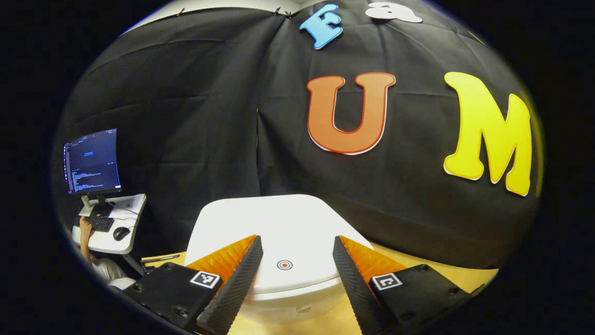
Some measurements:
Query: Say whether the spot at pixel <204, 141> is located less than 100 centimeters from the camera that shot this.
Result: Yes
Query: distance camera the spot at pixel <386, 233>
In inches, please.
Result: Roughly 16.5 inches
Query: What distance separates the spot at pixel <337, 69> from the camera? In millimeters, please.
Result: Roughly 451 millimeters
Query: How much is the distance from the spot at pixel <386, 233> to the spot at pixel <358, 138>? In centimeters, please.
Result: Roughly 34.2 centimeters
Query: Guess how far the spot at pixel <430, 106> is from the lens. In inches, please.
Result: Roughly 10.7 inches
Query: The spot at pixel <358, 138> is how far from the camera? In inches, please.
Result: Roughly 17.1 inches
